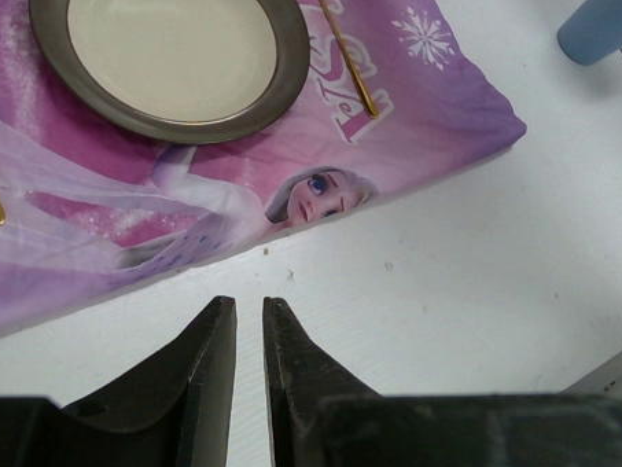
If you compare the purple ELSA placemat at [113, 209] and the plate at [164, 21], the one nearest the gripper jaws is the purple ELSA placemat.
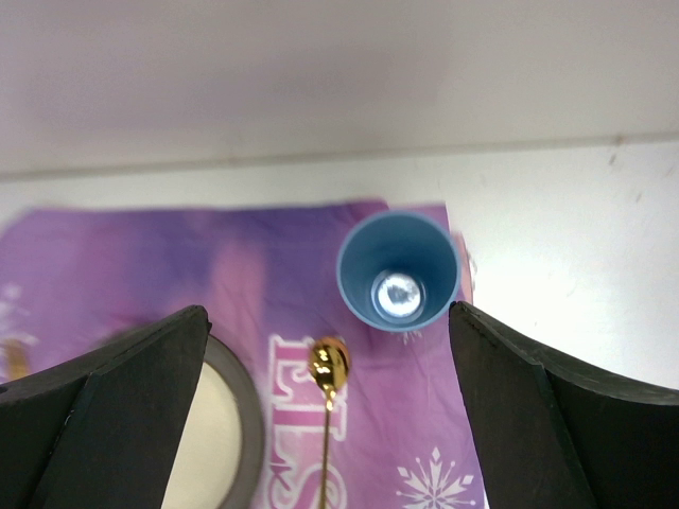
If you compare the white snowflake at [435, 488] and the purple ELSA placemat at [86, 276], the one nearest the gripper jaws is the white snowflake.
